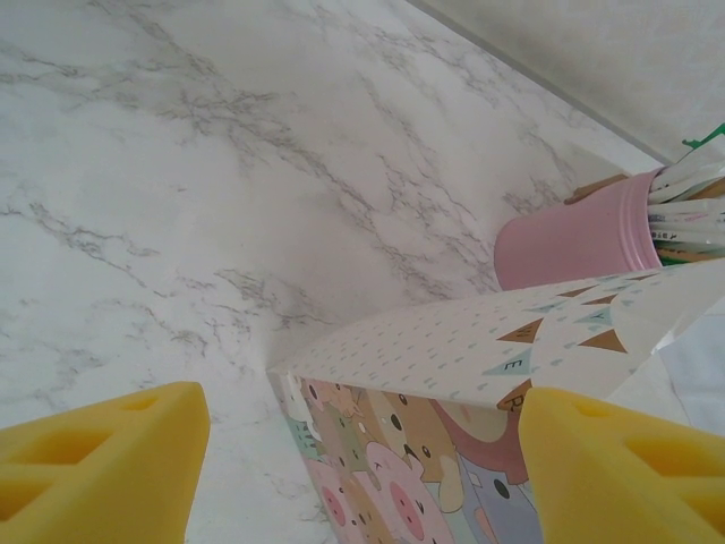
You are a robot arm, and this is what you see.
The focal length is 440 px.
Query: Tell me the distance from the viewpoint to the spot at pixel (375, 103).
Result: ~418 millimetres.
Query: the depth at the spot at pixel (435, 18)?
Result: ~478 millimetres.
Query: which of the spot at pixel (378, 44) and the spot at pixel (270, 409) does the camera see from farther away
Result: The spot at pixel (378, 44).
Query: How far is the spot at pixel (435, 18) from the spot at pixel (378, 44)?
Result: ~94 millimetres.
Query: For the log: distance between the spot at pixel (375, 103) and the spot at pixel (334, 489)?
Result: ~330 millimetres.
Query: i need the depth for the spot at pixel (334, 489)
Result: ~291 millimetres.
